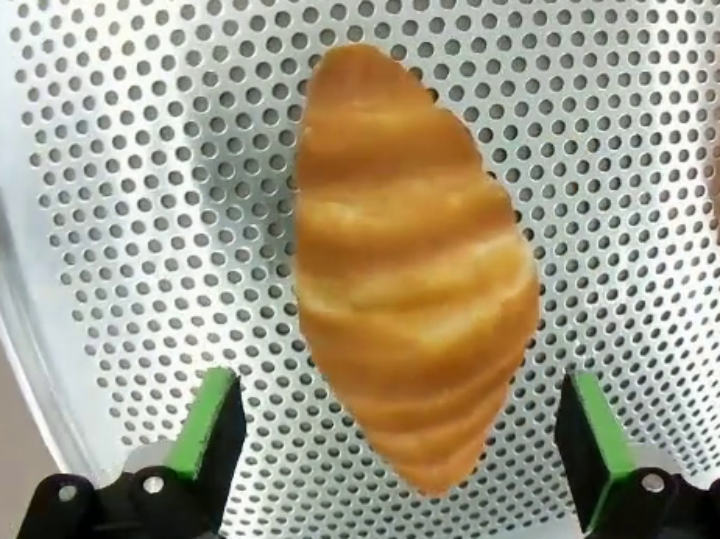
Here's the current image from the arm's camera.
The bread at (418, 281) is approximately 6 centimeters in width.
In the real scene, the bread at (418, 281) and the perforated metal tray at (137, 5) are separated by 12 centimeters, point to point.
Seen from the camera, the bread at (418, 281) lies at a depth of 14 centimeters.
